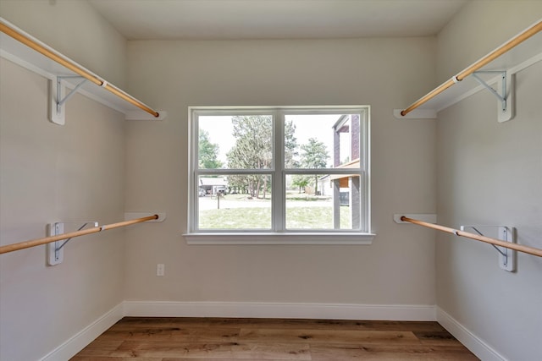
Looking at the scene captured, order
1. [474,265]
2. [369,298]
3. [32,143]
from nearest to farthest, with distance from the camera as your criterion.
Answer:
1. [32,143]
2. [474,265]
3. [369,298]

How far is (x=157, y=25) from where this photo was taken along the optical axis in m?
2.05

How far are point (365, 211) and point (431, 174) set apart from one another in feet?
2.11

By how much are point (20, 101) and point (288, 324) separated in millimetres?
2354

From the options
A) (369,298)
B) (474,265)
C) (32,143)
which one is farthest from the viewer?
(369,298)

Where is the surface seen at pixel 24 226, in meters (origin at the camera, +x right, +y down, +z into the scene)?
(-1.37, 0.25, 1.36)

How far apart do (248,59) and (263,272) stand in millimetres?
1925

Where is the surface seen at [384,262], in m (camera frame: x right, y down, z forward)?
(0.99, 0.72, 2.15)

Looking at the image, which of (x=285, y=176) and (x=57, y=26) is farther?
(x=285, y=176)

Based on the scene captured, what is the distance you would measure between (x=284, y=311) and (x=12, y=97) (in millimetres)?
2351

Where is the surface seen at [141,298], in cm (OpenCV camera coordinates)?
(-116, 106, 220)

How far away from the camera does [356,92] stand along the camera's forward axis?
220 centimetres

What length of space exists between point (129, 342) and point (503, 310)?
8.35 ft

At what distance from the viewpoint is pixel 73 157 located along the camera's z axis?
169cm

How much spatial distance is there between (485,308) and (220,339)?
1.87m

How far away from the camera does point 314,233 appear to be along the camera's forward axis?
2.19m

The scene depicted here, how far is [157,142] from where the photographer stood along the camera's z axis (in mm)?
2225

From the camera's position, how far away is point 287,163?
2.33 metres

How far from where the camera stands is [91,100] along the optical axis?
1.83 metres

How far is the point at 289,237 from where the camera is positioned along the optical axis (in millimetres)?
2176

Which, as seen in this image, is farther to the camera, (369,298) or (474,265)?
(369,298)

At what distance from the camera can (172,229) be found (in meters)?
2.21

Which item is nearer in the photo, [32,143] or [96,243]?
[32,143]
